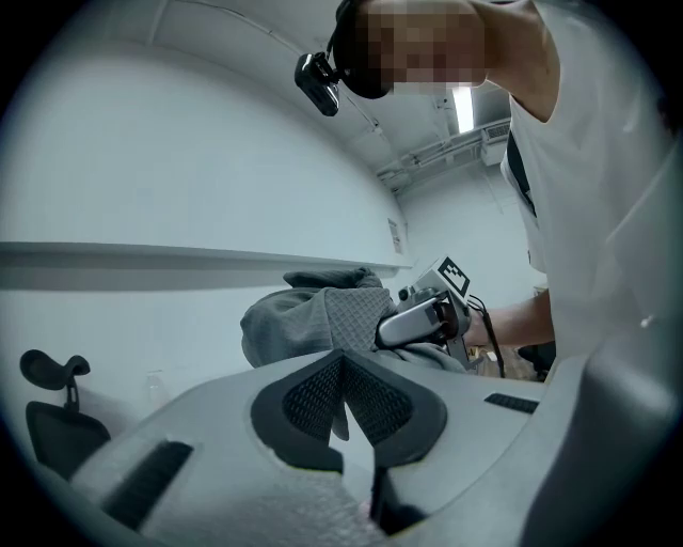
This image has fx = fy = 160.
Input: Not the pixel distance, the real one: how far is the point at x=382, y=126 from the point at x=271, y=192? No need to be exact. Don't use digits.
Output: One hundred sixty-two centimetres.
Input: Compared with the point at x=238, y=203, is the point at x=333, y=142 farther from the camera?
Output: Yes.
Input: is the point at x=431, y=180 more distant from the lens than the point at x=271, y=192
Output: Yes.
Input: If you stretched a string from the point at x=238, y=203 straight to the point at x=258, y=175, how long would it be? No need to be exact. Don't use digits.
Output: Twenty-four centimetres.
